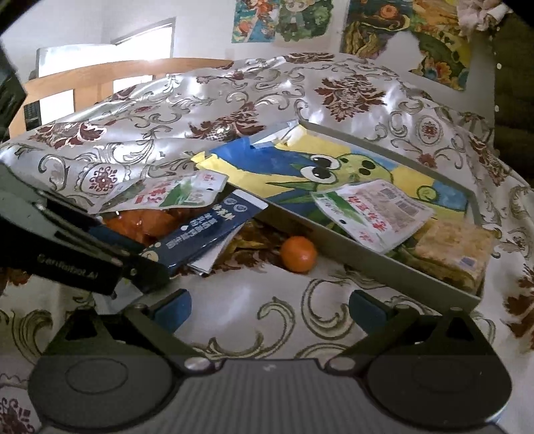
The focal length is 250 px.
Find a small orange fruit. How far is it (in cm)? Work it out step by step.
Position in the image: (298, 253)
Endpoints: (279, 249), (316, 259)
Size in pixels = sqrt((316 - 279)**2 + (259 - 249)**2) = 38 px
Real size ~ 3.6 cm
Distance from the camera = focal length * real size / size in pixels = 250 * 3.6 / 38 = 23.7 cm
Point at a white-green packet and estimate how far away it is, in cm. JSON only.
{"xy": [373, 213], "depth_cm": 25.8}
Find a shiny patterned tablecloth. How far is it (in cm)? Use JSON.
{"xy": [267, 99], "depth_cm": 49.7}
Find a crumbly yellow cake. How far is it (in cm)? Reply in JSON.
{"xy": [450, 250], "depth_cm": 18.9}
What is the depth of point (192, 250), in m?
0.196
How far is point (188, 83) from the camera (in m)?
0.538
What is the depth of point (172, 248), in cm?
19.2
